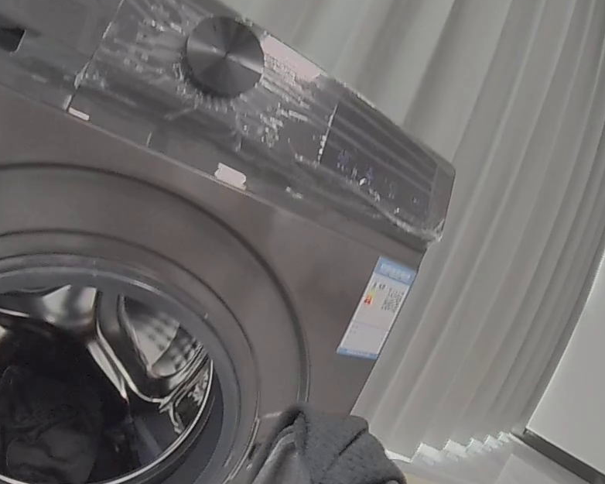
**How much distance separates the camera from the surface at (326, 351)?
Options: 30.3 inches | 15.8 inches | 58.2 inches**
15.8 inches

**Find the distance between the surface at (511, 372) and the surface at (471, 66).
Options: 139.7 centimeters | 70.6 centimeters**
139.7 centimeters

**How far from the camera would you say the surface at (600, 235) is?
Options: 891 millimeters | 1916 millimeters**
1916 millimeters

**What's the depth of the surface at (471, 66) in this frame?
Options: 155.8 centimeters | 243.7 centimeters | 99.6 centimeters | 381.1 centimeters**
99.6 centimeters

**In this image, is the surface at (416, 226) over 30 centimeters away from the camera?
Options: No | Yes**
Yes

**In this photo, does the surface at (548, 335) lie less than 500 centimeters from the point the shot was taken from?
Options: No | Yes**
Yes

